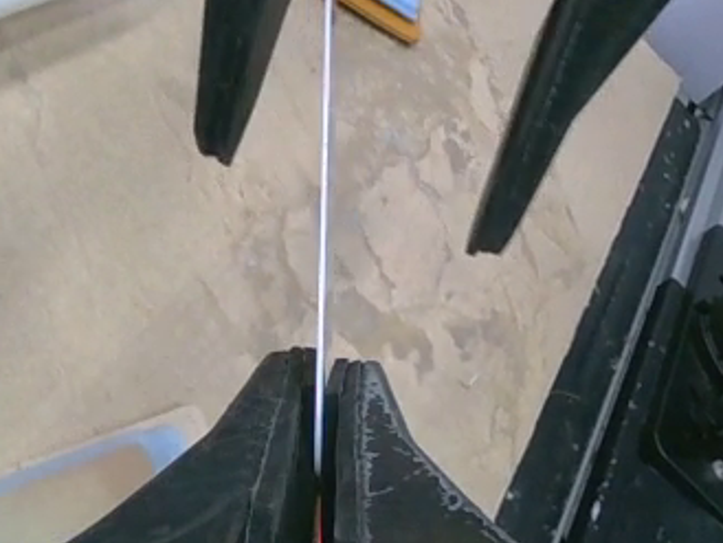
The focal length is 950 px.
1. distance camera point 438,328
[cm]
About 38.8 centimeters from the camera.
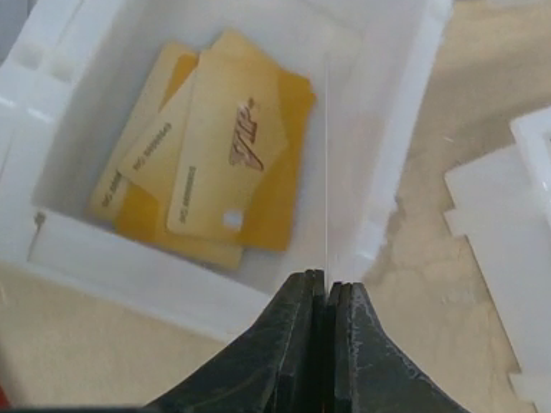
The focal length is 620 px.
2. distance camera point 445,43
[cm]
About 33.5 centimeters from the camera.
